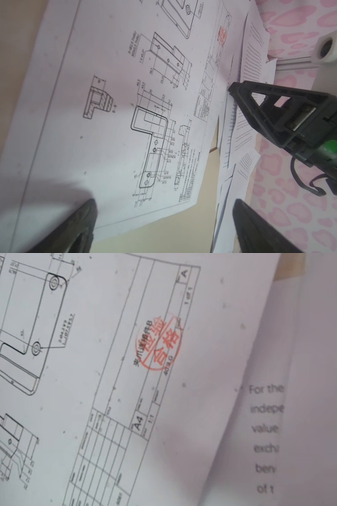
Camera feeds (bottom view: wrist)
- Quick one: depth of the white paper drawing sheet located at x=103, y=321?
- 14.1 cm
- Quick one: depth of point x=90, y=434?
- 14.1 cm
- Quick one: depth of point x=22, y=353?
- 16.9 cm
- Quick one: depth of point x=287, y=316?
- 10.1 cm
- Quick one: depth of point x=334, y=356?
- 9.4 cm
